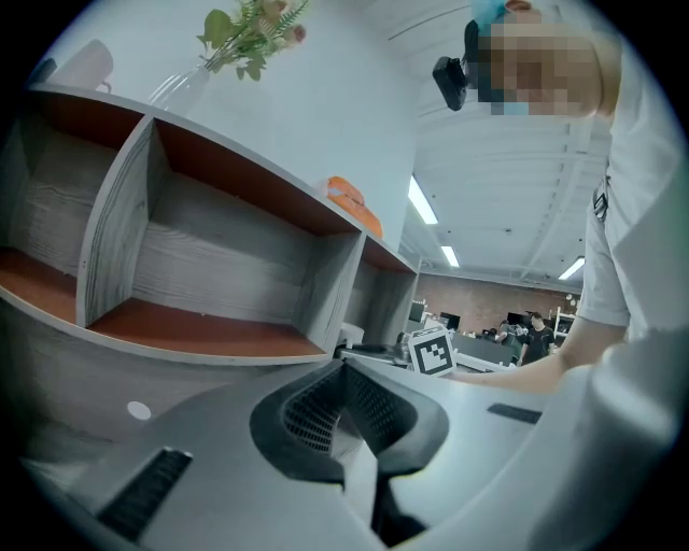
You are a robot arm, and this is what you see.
Depth comparison of the spot at pixel 438,311 and the spot at pixel 308,309: the farther is the spot at pixel 438,311.
The depth of the spot at pixel 297,146 is 1 ft.
In this image, the depth of the spot at pixel 463,240 is roughly 10 ft.
Depth comparison of the spot at pixel 473,219 and the spot at pixel 296,207: the farther is the spot at pixel 473,219.
The depth of the spot at pixel 439,240 is 11 ft.
